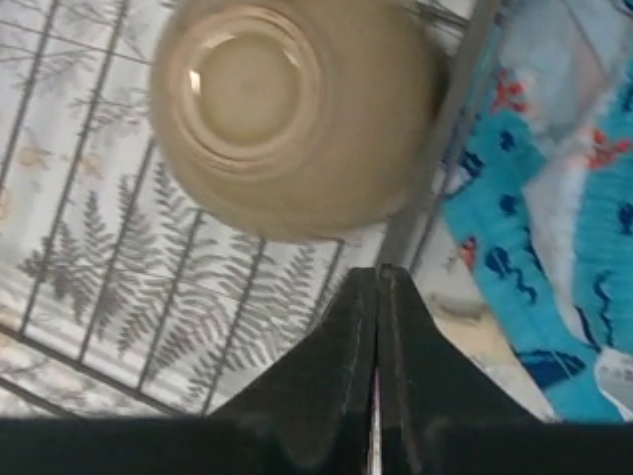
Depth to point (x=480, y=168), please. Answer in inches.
11.7 inches
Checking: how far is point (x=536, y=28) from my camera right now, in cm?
29.2 centimetres
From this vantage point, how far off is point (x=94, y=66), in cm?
35.6 centimetres
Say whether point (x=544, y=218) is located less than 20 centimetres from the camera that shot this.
no
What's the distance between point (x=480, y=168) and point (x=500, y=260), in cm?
3.6 centimetres
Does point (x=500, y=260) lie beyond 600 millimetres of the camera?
no
